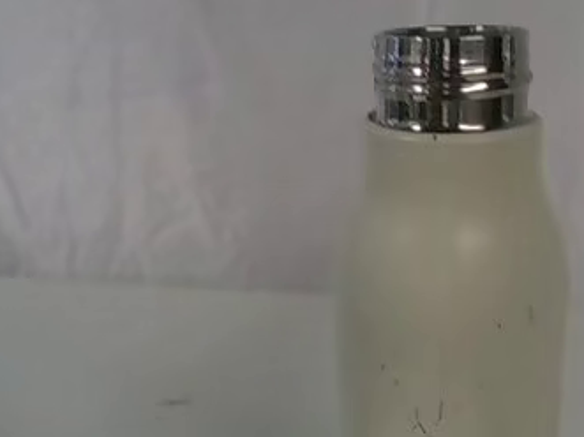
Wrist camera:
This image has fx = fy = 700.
* **sensor-to-surface at (200,298) distance:** 580 mm
* **additional distance the surface at (332,67) beyond the surface at (443,118):** 405 mm
* **depth of the surface at (203,23):** 592 mm
* **closest to lens, the surface at (159,0) or the surface at (507,395):** the surface at (507,395)
* **measured depth of the surface at (104,406):** 440 mm
